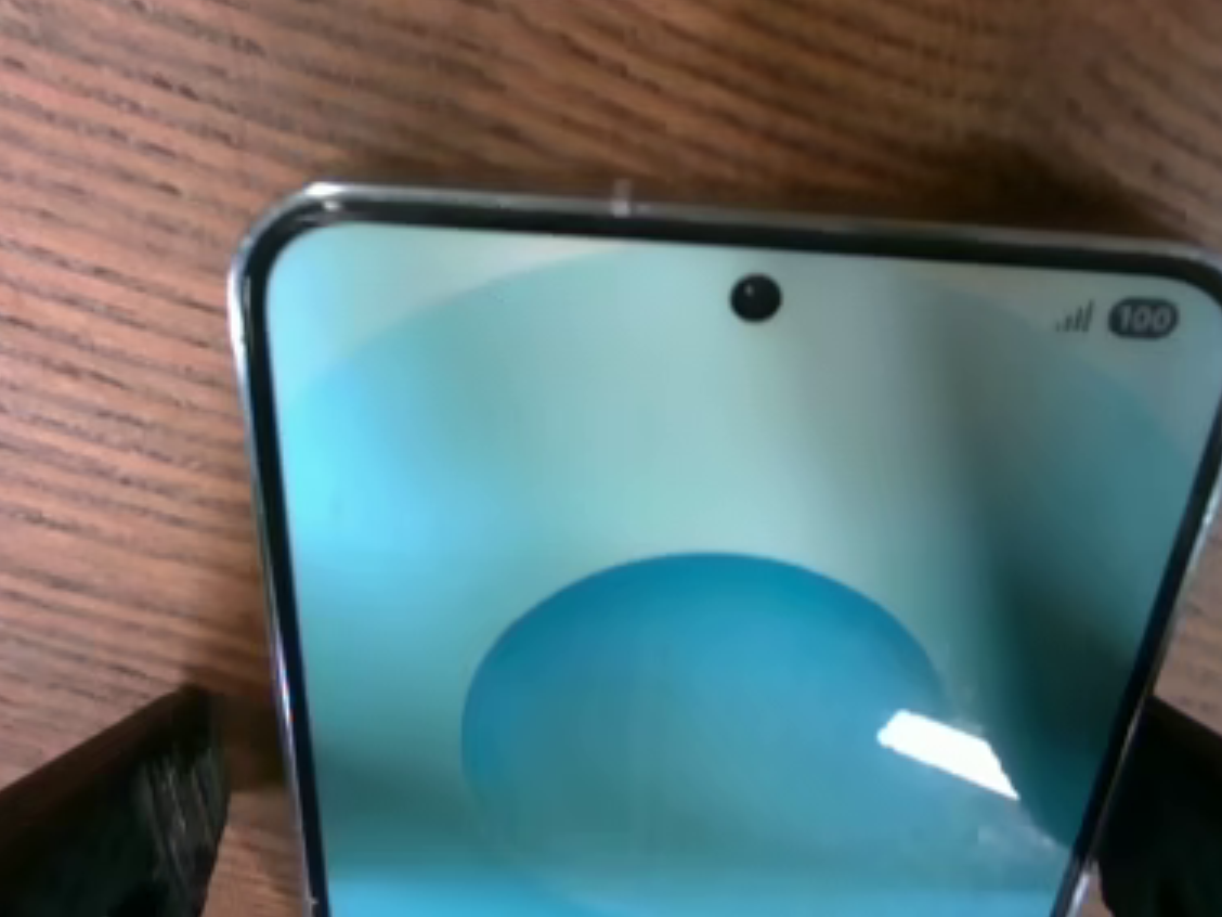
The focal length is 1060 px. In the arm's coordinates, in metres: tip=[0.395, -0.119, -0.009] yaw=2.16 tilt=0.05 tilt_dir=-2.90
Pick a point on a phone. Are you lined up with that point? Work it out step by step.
Phone: at (742, 486)
Spot straight below the gripper: (658, 746)
Gap right in the image ≈ 0.006 m
Gap up in the image ≈ 0.034 m
Image right, in the arm's axes = (cos(yaw), sin(yaw)) = (cos(2.16), sin(2.16)) = (-0.556, 0.831)
Image up, in the arm's axes = (-sin(yaw), cos(yaw)) = (-0.831, -0.556)
Move = gap right × image right + gap up × image up = 0.006 × (-0.556, 0.831) + 0.034 × (-0.831, -0.556) = (-0.032, -0.014) m
Target = tip + move = (0.395, -0.119) + (-0.032, -0.014) = (0.363, -0.133) m
Distance to move = √((-0.032)² + (-0.014)²) = 0.035 m
Lined up (within 0.02 m)? 0.035 ≥ 0.02, so no
